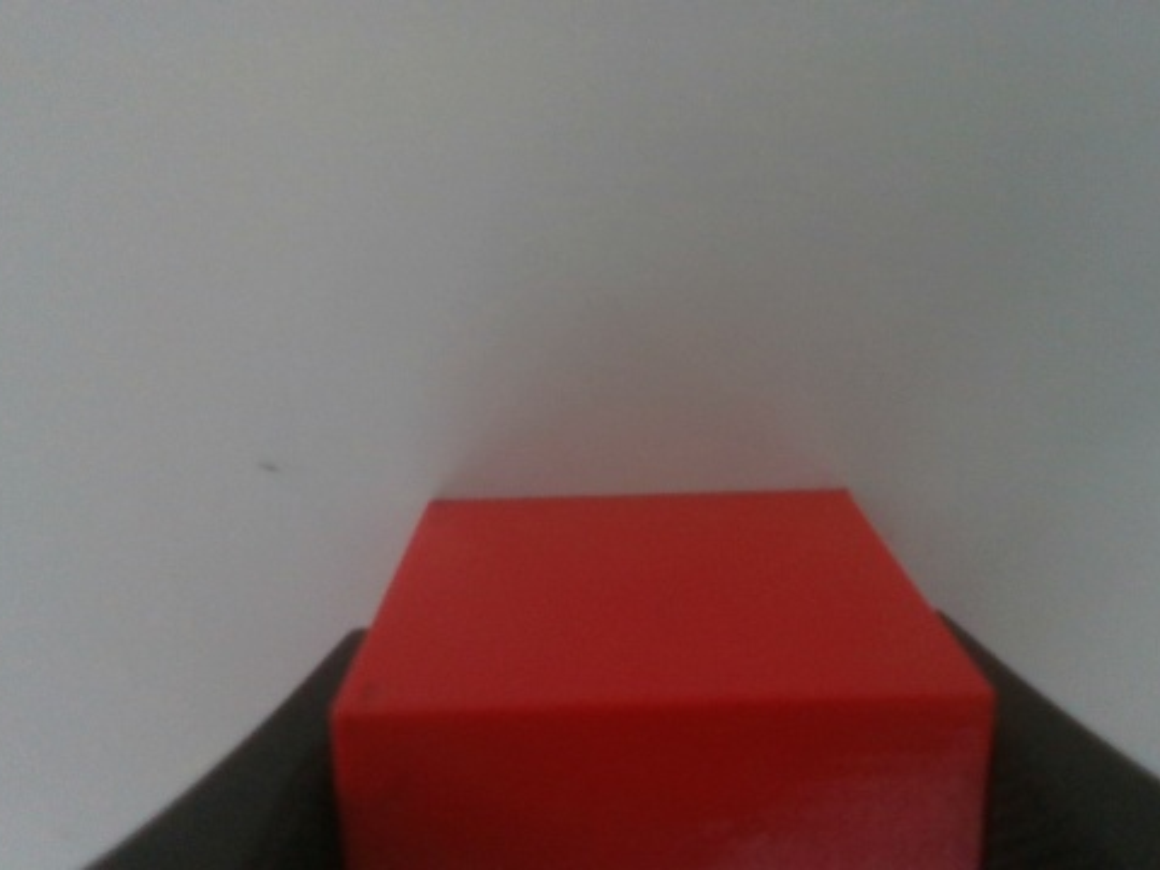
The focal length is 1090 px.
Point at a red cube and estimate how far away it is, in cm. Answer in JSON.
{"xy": [665, 687], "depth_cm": 9.0}
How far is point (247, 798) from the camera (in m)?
0.084
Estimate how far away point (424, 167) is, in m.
0.125
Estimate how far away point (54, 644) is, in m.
0.136
